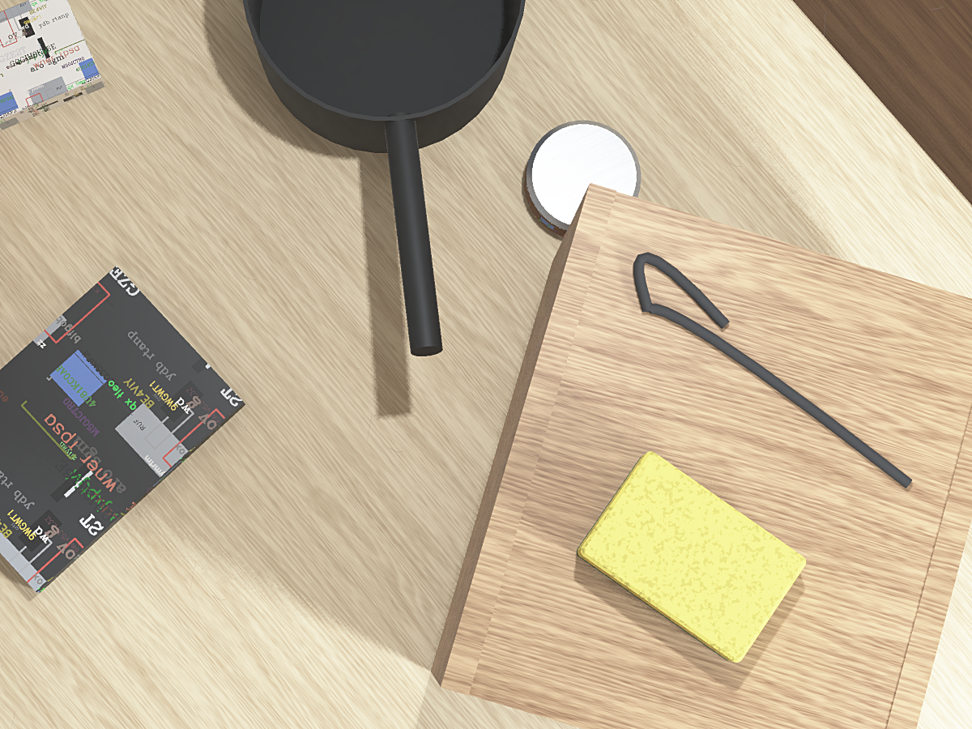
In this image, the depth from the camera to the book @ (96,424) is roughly 4.8 ft.
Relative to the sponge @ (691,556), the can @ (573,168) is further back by 1.0 ft.
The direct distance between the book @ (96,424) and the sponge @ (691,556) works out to 1.6 ft.
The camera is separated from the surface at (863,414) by 4.0 ft.
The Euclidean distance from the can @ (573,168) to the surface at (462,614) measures 1.4 ft.
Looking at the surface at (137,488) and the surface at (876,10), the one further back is the surface at (876,10).
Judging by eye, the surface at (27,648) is 4.8 ft from the camera.
